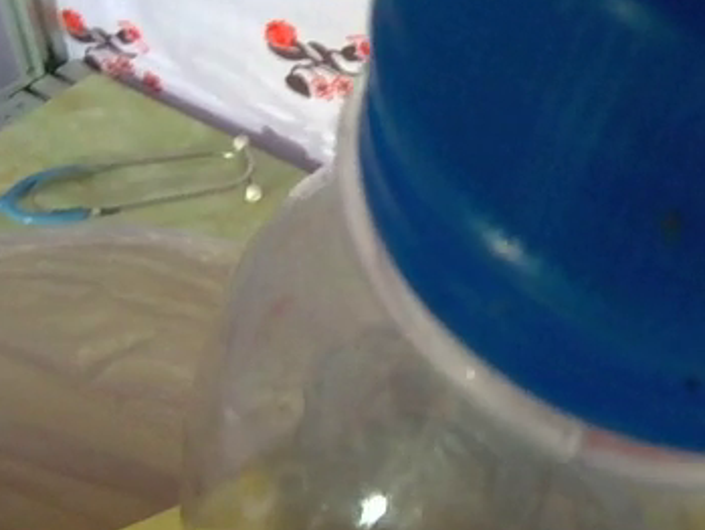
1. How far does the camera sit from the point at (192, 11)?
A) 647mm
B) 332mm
A
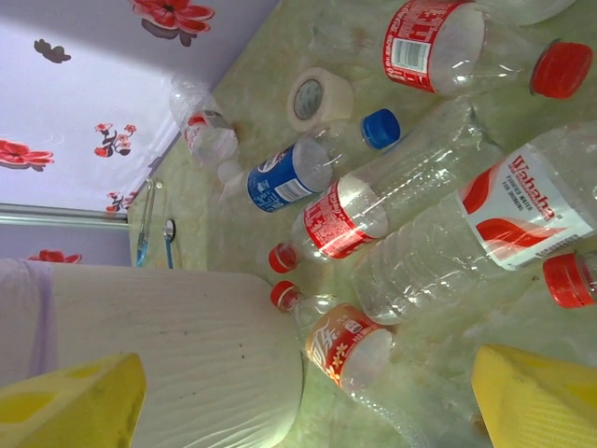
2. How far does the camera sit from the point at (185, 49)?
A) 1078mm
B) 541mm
B
